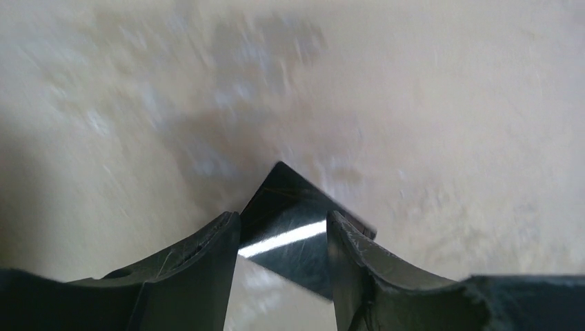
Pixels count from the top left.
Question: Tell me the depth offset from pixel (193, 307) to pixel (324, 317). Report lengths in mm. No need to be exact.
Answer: 107 millimetres

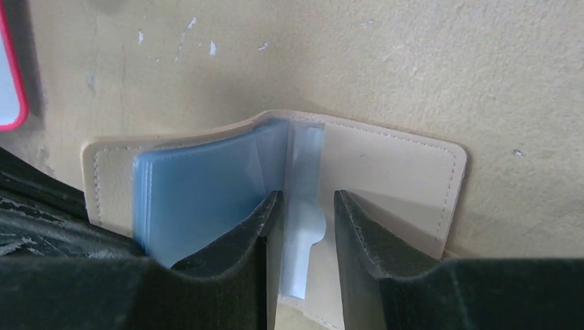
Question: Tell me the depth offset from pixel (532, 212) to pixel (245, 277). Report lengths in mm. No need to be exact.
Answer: -46 millimetres

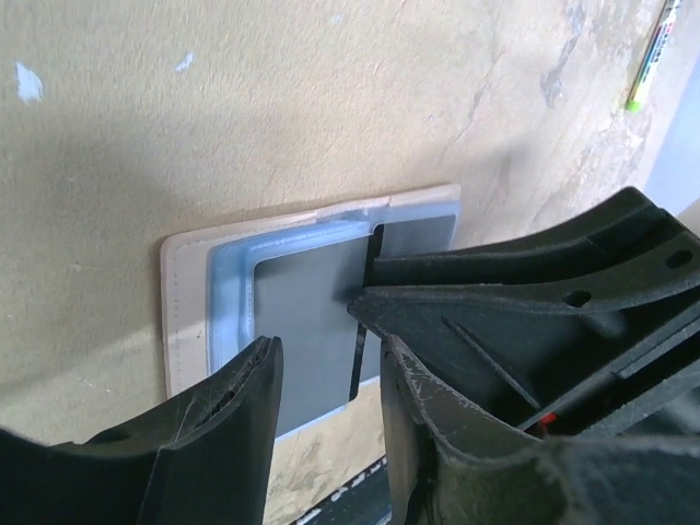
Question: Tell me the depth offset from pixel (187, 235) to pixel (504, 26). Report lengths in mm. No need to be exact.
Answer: 76 millimetres

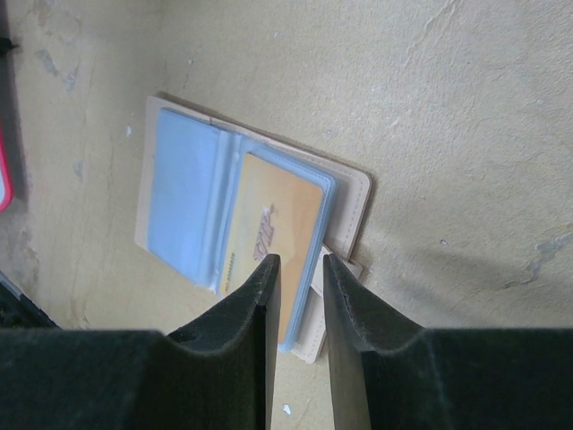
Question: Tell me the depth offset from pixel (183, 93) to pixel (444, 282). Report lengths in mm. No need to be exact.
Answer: -80 millimetres

